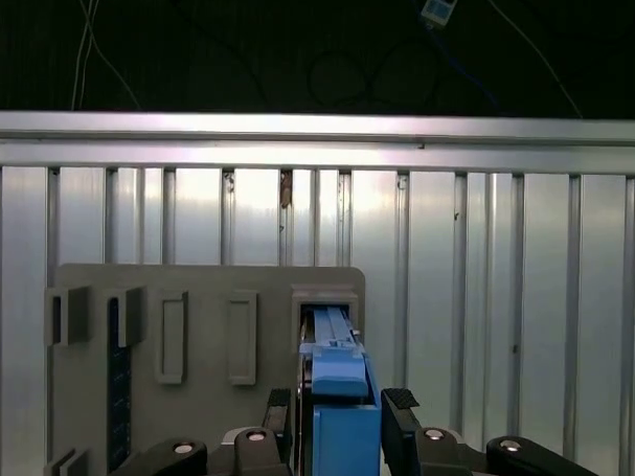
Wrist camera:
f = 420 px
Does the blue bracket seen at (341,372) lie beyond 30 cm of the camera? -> No.
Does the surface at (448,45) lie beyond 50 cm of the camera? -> Yes.
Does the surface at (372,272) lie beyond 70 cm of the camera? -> No.
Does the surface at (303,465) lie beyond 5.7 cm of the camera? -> Yes.
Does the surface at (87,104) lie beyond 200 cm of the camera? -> No.
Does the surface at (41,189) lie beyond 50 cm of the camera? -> No.
